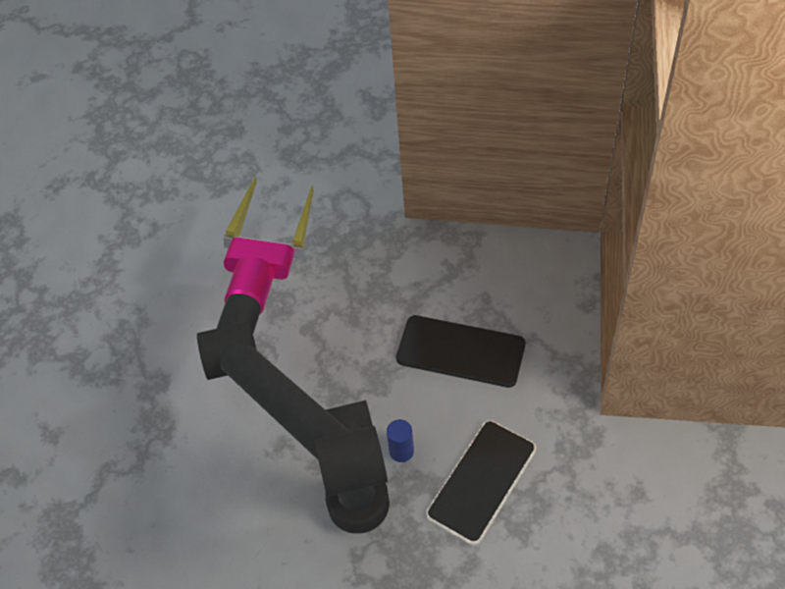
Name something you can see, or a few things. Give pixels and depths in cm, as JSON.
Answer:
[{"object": "phone", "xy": [461, 350], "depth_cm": 137.4}]

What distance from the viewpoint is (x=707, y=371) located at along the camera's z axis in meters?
1.210

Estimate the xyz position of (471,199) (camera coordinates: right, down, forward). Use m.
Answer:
(0.107, -0.128, 1.454)

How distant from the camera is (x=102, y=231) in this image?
153.0 cm

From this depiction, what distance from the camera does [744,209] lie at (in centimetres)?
97.4

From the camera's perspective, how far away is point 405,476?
128.9 cm

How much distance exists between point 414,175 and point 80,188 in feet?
1.669

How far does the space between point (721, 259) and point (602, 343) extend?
1.106 feet

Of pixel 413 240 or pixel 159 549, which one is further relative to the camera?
pixel 413 240

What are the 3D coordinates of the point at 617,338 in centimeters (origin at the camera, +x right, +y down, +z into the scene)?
(24.6, 4.8, 117.3)

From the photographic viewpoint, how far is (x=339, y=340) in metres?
1.404

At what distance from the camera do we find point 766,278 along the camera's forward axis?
3.462 ft

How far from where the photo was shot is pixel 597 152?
134.3 centimetres

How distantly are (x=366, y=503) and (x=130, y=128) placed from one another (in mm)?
744

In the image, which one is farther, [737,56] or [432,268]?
[432,268]

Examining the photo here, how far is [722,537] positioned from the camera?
4.016 feet

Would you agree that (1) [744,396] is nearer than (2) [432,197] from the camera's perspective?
Yes

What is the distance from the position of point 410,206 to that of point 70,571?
64.2 centimetres
